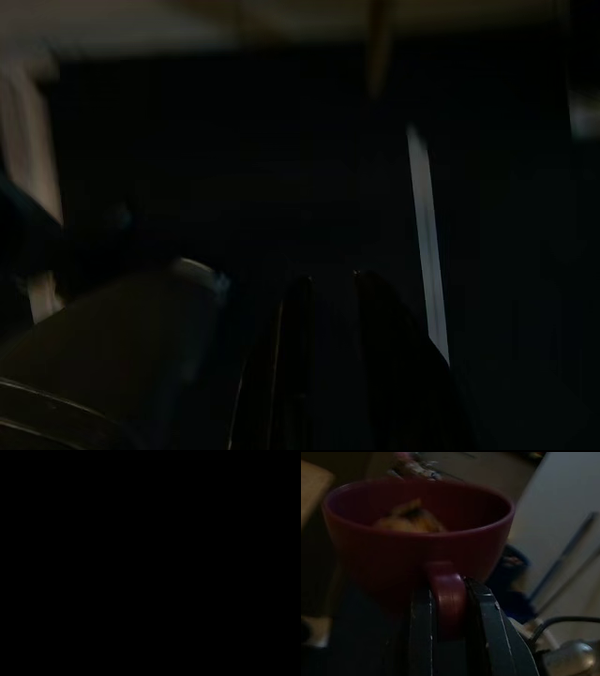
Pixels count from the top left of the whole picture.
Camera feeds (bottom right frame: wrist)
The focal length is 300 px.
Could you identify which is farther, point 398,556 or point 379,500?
point 379,500

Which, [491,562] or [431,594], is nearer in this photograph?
[431,594]

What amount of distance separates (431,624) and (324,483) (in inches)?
16.20

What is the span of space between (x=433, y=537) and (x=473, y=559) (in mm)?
22

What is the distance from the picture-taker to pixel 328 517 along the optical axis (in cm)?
12.9

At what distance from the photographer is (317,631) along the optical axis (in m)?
1.064

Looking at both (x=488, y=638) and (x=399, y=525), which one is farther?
(x=399, y=525)

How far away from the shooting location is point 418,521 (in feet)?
0.576

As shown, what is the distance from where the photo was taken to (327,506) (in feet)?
0.476

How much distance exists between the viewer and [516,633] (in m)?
0.081

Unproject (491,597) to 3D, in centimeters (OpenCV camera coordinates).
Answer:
(1.2, 1.0, 9.4)

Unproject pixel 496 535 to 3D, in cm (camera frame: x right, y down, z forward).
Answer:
(1.9, -1.2, 12.8)

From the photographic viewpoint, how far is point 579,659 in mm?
391

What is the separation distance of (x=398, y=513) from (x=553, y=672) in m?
0.329

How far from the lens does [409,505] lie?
0.610 ft

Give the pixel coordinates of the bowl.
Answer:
(420, 536)

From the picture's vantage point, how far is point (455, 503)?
210 millimetres
